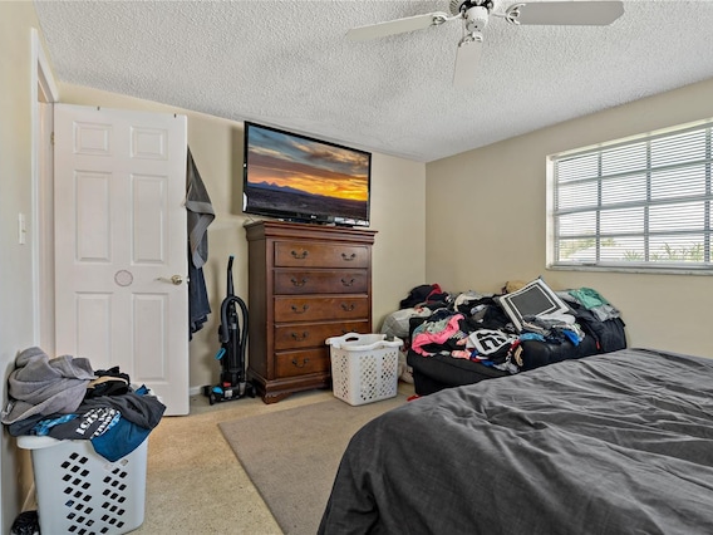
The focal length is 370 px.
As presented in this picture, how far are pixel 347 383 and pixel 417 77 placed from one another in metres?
2.33

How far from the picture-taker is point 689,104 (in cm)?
253

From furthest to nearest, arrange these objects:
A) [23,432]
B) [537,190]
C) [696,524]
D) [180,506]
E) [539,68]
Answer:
1. [537,190]
2. [539,68]
3. [180,506]
4. [23,432]
5. [696,524]

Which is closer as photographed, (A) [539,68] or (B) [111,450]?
(B) [111,450]

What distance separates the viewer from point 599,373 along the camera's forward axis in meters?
1.36

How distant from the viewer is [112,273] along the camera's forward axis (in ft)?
8.51

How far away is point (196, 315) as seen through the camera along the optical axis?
9.49 ft

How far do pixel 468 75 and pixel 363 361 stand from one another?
2.10 metres

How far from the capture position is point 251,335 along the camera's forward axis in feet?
10.9

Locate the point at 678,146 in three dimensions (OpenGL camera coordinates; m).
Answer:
(2.38, 0.90, -2.64)

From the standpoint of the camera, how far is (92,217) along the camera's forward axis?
256 centimetres

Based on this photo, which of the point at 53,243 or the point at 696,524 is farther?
the point at 53,243

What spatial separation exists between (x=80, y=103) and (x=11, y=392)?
2.31 meters

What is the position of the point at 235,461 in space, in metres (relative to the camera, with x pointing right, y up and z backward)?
(-0.66, -1.07, -2.08)

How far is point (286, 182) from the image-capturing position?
10.9 ft

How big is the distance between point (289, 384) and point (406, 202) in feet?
8.37

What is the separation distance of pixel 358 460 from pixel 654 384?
1082 millimetres

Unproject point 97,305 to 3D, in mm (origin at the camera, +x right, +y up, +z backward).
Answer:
(-1736, -258, -2576)

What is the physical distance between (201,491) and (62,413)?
0.73 metres

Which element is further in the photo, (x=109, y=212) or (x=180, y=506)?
(x=109, y=212)

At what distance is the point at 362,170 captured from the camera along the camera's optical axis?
3.80 metres

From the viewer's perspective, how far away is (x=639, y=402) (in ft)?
3.56

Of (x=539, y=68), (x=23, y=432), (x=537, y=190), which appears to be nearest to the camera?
(x=23, y=432)
